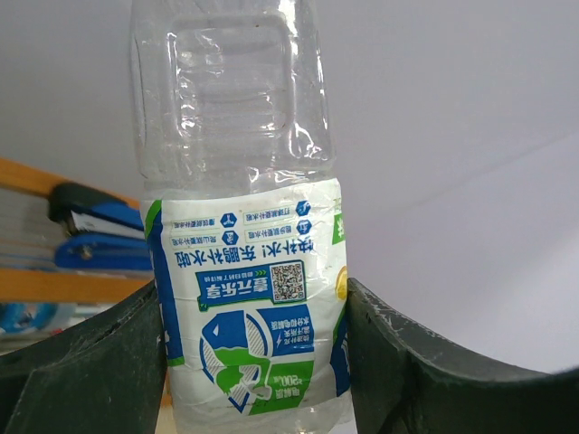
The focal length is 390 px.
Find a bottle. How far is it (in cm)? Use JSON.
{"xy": [242, 210], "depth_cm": 10.9}
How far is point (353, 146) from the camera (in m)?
0.57
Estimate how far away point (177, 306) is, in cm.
11.1
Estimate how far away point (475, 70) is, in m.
0.49
